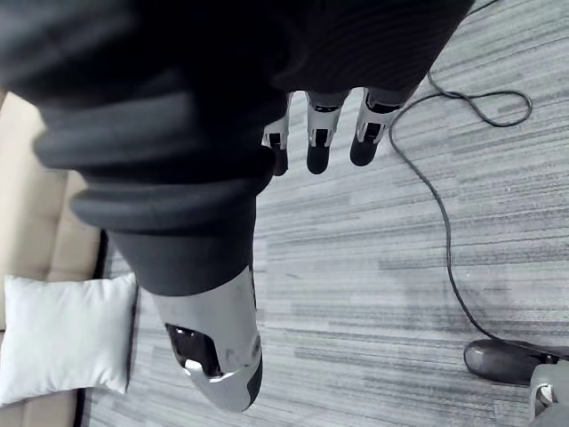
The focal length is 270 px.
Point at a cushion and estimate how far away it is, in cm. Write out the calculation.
Position in the image: (68, 328)
Edge pixels: (66, 282), (68, 388)
Span in pixels = √((68 − 66)² + (388 − 282)²) = 106 px
Physical span ≈ 37.1 cm
Distance = focal length × physical span ÷ span in pixels = 270 × 37.1 ÷ 106 = 94.5 cm
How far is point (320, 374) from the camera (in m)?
0.632
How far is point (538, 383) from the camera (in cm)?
40.7
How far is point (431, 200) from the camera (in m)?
0.595
